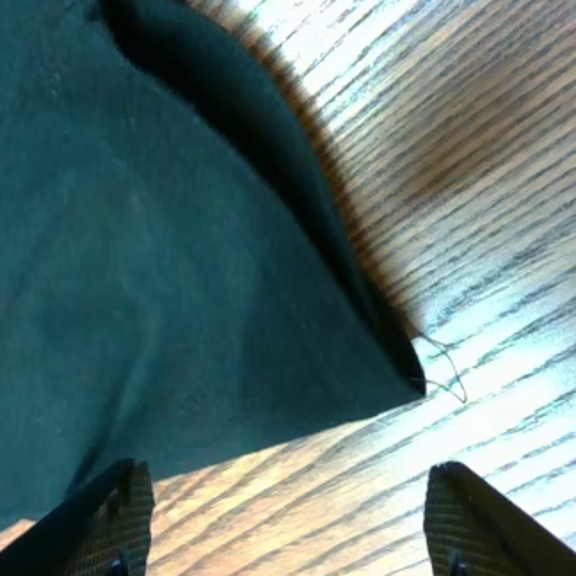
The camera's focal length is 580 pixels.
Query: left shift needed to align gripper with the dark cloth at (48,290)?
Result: yep
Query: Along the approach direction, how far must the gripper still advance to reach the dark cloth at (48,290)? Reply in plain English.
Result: About 0.071 m along the axis.
